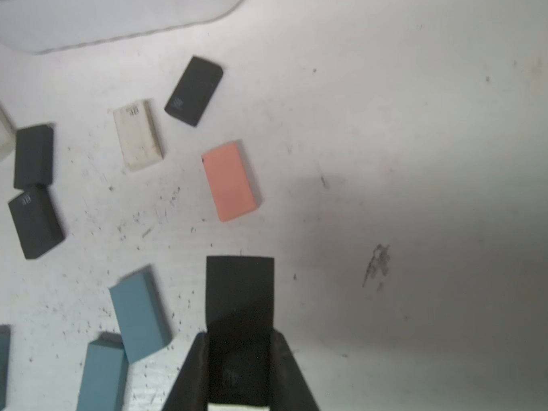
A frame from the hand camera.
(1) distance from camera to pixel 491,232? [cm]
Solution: Around 17.6 cm
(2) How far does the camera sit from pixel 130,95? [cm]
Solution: Around 19.5 cm
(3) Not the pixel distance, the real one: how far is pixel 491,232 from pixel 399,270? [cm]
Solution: Around 5.5 cm
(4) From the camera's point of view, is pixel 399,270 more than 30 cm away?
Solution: No
